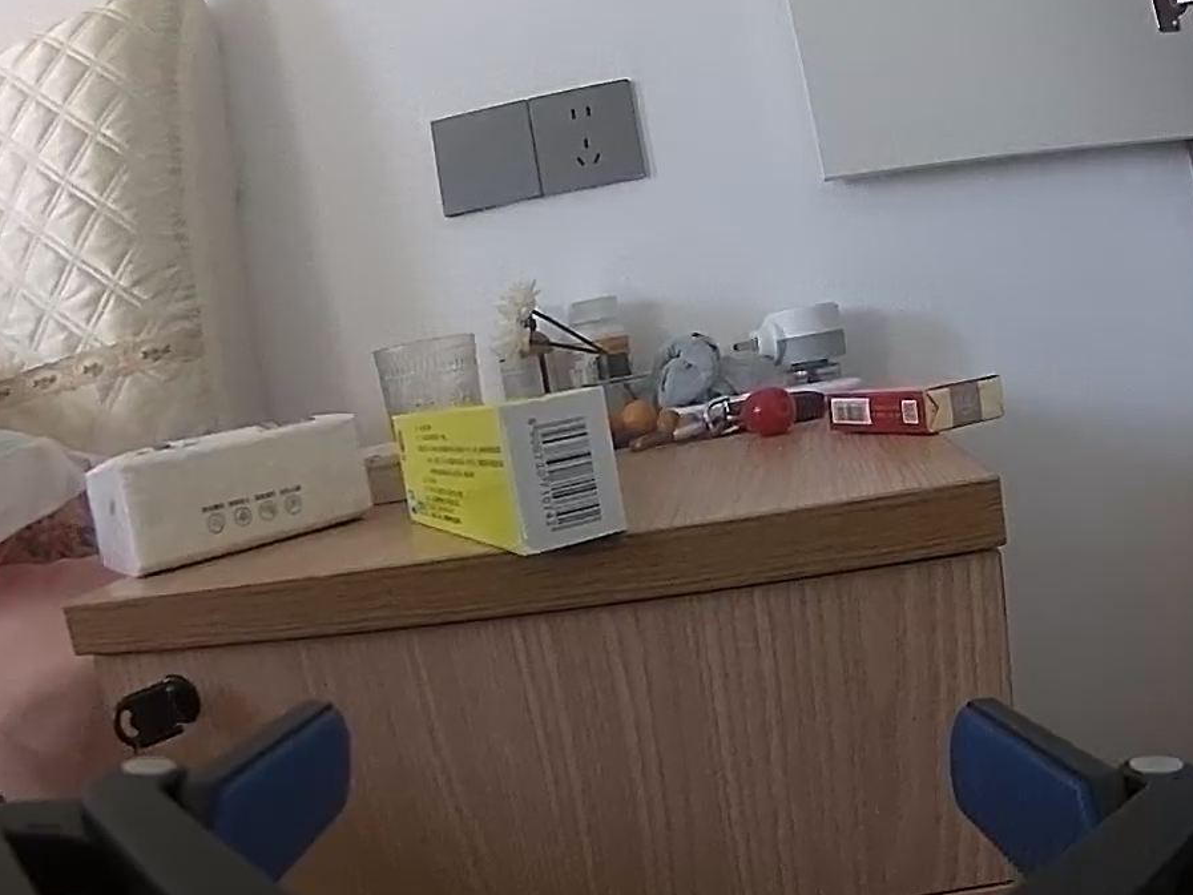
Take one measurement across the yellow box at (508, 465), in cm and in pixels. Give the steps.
Actual size ≈ 5.2 cm
Opposite edges: (500, 403), (520, 554)
Size in pixels = √((520 − 500)² + (554 − 403)²) = 152 px
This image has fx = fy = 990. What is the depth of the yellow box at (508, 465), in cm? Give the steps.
Distance from the camera = focal length × actual size / size in pixels = 990 × 5.2 / 152 = 33.9 cm
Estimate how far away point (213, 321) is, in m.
0.75
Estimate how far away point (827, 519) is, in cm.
34.4
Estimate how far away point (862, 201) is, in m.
0.78
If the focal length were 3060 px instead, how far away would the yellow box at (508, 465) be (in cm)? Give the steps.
Distance from the camera = focal length × actual size / size in pixels = 3060 × 5.2 / 152 = 104.7 cm
